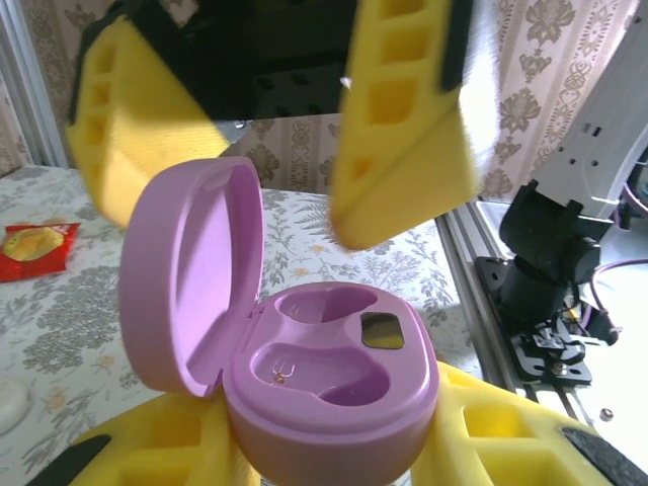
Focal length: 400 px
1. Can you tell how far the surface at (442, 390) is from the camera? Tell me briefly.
I'd estimate 2.8 inches.
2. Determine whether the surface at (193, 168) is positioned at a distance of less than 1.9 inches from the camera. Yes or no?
no
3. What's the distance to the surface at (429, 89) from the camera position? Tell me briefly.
Approximately 3.0 inches.
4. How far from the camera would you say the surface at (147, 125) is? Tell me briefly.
Estimated at 5.1 inches.
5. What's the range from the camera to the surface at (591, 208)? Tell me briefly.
I'd estimate 13.5 inches.
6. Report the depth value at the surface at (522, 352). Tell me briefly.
I'd estimate 15.5 inches.
